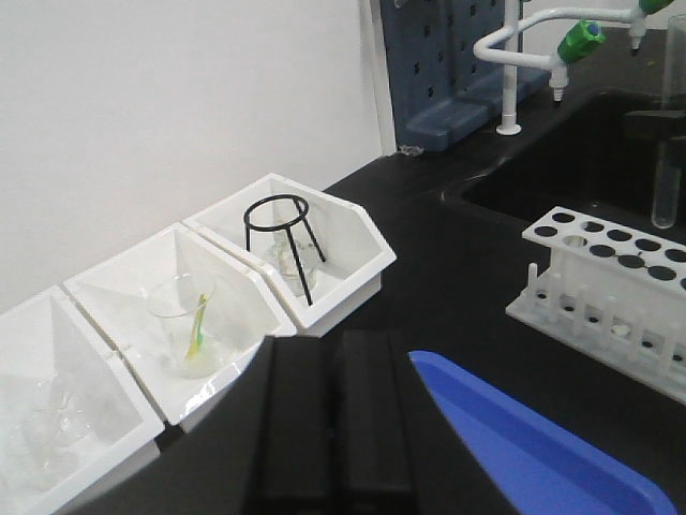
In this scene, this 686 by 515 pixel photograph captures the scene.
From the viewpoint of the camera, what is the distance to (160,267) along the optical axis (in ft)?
2.253

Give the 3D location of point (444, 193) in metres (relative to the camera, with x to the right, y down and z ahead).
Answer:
(0.179, -0.072, 0.861)

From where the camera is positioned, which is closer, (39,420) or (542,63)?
(39,420)

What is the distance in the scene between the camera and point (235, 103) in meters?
0.764

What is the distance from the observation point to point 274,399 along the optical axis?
0.094m

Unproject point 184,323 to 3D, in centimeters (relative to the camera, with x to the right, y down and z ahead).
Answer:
(-16.2, 9.3, 57.4)

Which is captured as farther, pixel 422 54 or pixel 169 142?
pixel 422 54

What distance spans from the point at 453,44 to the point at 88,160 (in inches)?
27.31

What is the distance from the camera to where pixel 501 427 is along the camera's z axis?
0.485 meters

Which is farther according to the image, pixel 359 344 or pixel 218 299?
pixel 218 299

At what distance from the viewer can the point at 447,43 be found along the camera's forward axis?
994 mm

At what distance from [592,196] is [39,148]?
1020mm

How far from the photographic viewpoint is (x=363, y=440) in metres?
0.084

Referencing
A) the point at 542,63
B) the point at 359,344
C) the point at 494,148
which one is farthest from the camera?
the point at 494,148

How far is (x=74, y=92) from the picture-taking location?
2.029ft

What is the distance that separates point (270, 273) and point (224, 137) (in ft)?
0.940

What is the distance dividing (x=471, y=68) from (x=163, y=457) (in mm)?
1104

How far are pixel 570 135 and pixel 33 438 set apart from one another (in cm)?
99.7

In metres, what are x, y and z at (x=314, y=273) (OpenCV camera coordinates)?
(-0.026, 0.047, 0.703)

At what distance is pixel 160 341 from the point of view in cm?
64.0

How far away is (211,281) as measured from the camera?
0.622 m

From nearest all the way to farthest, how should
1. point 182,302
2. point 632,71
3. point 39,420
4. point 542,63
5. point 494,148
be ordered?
point 39,420 → point 182,302 → point 542,63 → point 494,148 → point 632,71

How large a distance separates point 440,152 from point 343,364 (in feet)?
2.993
